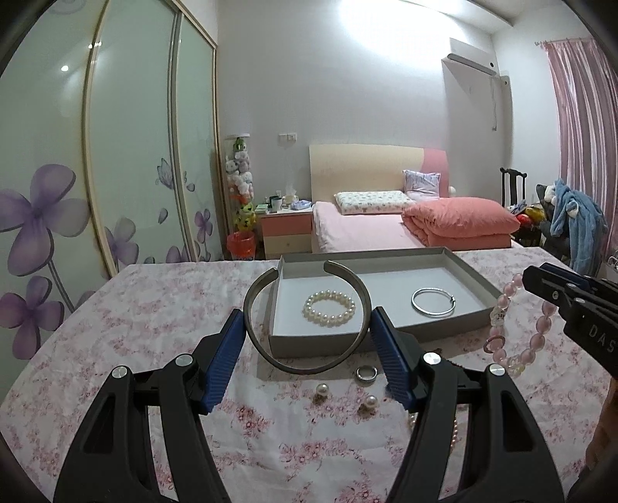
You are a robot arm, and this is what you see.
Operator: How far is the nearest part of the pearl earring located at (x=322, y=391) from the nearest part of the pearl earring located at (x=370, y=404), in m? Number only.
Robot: 0.03
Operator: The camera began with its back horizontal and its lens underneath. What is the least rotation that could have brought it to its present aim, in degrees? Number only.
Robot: 67
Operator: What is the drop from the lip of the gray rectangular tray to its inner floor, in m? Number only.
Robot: 0.03
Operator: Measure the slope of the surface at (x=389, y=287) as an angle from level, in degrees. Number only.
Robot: 1
